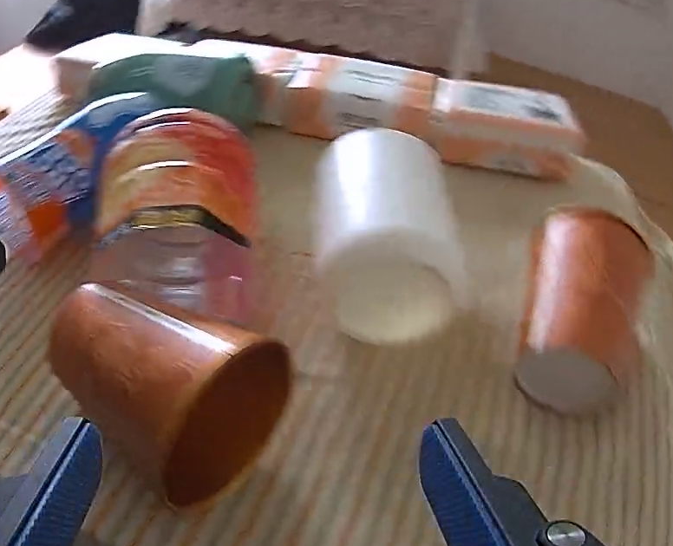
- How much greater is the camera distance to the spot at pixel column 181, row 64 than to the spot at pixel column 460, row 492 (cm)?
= 25.1
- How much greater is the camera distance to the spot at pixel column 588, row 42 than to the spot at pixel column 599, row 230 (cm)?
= 124.9
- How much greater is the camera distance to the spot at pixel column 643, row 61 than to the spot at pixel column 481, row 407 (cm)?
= 121.7
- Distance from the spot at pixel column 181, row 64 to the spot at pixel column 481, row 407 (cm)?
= 29.4
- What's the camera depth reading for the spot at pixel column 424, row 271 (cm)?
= 23.4
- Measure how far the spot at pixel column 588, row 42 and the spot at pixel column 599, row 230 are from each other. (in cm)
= 160.7
